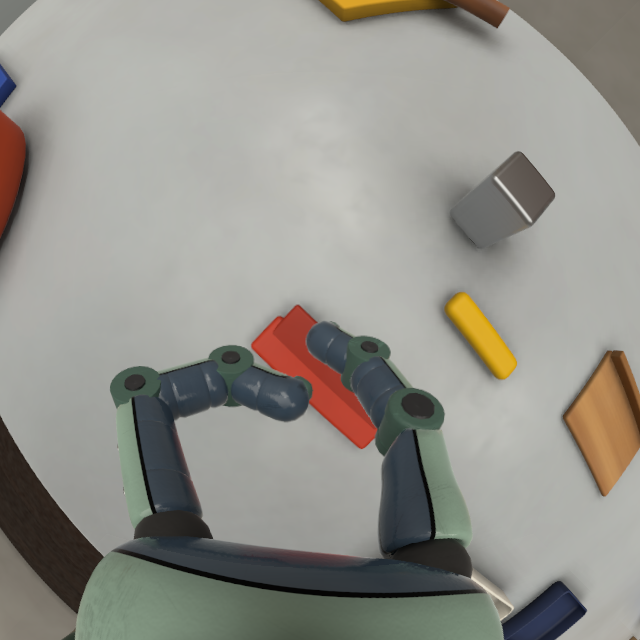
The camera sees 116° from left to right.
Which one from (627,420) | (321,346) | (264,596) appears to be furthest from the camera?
(627,420)

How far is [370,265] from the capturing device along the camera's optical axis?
0.20 m

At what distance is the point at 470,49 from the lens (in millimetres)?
203

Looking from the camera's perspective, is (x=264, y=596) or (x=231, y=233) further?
(x=231, y=233)

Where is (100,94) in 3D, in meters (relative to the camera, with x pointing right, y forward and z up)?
(-0.217, 0.202, 0.223)

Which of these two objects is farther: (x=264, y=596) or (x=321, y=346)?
(x=321, y=346)

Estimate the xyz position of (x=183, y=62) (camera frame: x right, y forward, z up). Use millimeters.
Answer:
(-125, 202, 236)

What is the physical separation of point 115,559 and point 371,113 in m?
0.26

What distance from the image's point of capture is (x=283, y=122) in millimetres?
201

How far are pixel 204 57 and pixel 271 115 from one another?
10.7 cm

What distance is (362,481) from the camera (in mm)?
199

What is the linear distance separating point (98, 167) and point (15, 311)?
0.16m

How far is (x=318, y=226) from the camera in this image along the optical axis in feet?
0.66

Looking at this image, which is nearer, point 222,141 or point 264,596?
point 264,596

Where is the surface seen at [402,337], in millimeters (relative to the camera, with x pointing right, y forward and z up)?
(54, 200, -11)

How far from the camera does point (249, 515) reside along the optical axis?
0.651ft

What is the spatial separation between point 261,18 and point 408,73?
0.511 feet

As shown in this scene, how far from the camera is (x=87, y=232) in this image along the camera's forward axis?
20.0 cm

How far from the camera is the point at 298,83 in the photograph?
0.20m

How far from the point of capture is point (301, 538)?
0.20 metres

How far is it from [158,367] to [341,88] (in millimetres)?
251

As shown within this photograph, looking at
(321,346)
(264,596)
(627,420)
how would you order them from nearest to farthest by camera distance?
(264,596)
(321,346)
(627,420)

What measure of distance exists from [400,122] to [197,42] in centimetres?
21.2
